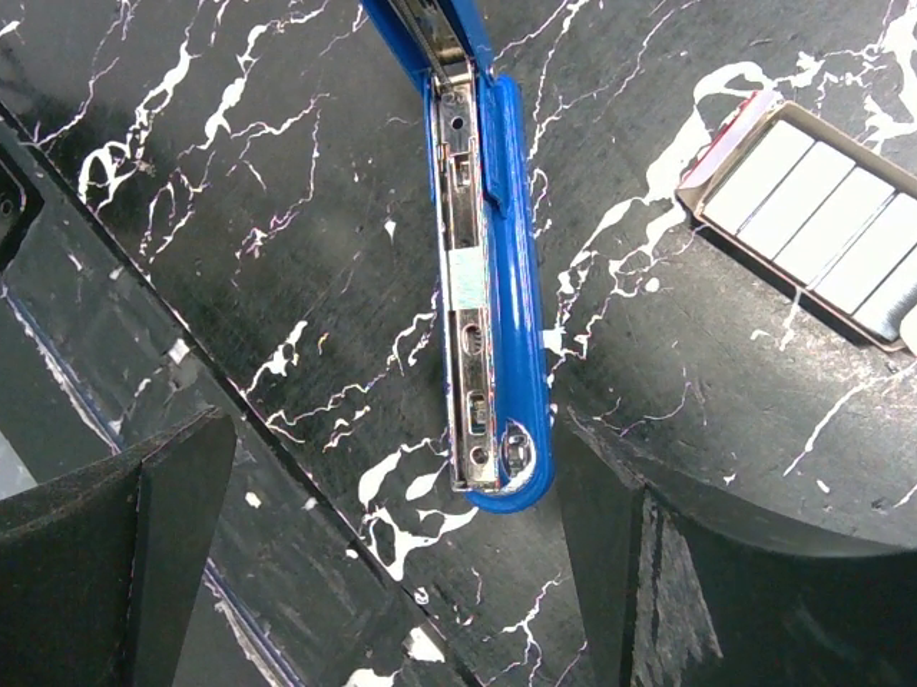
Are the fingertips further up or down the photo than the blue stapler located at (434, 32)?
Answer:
The fingertips are further down in the photo.
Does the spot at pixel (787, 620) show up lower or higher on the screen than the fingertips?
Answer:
The spot at pixel (787, 620) is lower in the photo.
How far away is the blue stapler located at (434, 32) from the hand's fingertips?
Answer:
Looks like 0.117m.
